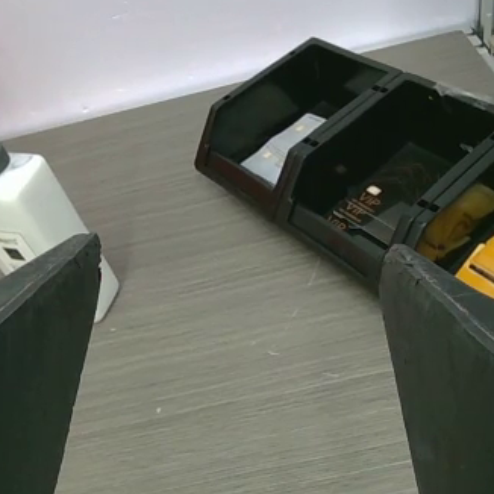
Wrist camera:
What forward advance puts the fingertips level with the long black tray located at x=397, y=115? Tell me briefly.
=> Around 317 millimeters to go.
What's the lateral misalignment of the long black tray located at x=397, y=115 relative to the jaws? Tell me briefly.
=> About 140 millimeters to the right, I think.
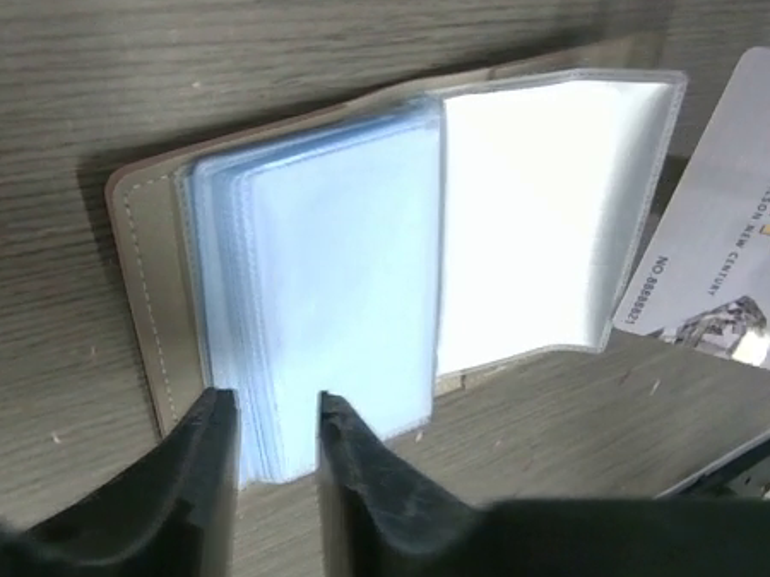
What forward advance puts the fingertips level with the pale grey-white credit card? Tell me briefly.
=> Around 51 millimeters to go.
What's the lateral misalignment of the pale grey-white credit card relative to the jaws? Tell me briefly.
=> About 123 millimeters to the right, I think.
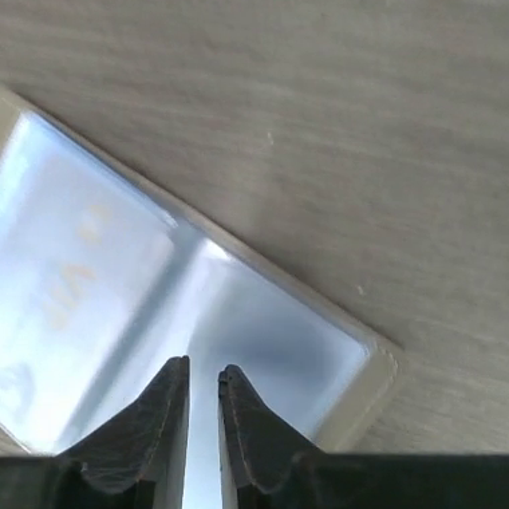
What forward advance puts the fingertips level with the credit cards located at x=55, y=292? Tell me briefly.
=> Around 33 millimeters to go.
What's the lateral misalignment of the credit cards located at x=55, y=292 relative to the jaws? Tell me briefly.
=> About 49 millimeters to the left, I think.
